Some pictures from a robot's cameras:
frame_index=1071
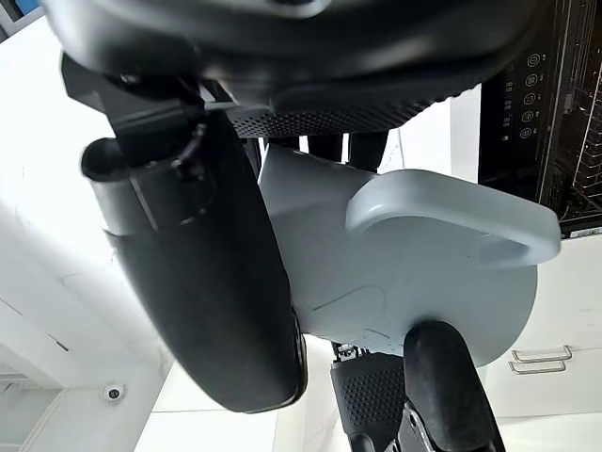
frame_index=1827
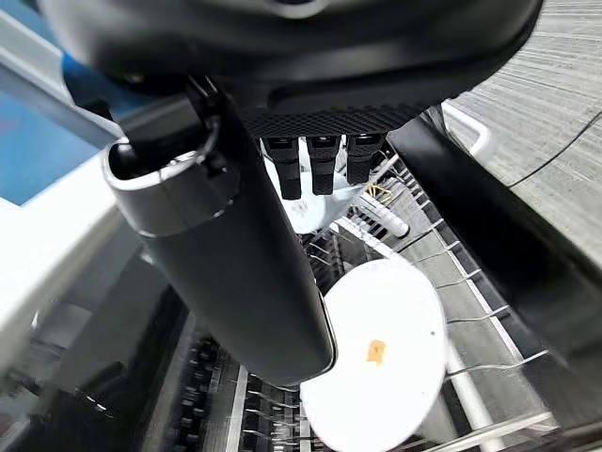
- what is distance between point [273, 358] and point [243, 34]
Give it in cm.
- 7.8 centimeters
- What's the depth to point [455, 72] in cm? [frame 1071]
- 5.0 centimeters
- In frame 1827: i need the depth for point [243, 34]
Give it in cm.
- 4.0 centimeters
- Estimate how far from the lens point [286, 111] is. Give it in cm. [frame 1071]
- 6.1 centimeters
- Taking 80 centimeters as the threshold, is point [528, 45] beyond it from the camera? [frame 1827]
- yes
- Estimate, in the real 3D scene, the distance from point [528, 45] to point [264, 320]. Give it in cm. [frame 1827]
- 149.6 centimeters
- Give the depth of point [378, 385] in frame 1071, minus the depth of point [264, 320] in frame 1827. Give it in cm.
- 11.7 centimeters
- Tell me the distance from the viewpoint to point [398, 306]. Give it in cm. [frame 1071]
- 10.0 centimeters
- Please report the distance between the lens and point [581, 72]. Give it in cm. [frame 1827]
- 80.6 centimeters
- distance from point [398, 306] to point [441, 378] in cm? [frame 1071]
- 2.9 centimeters
